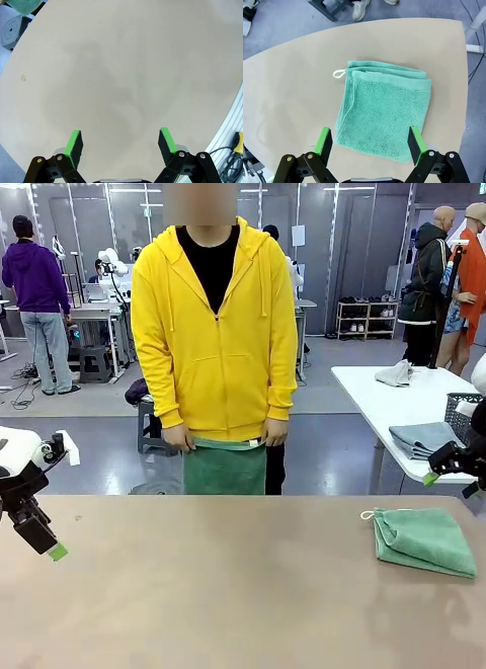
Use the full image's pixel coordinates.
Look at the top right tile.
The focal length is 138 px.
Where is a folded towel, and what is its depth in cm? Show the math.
Location: (384, 108)
Opposite edges: (373, 154), (392, 64)
Apparent size = √((392 - 373)² + (154 - 64)²) = 92 px
Actual size ≈ 17.8 cm
Depth = focal length · actual size / apparent size = 138 · 17.8 / 92 = 26.7 cm
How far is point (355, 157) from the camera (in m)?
0.32
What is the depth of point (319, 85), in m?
0.35
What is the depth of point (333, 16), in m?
1.29
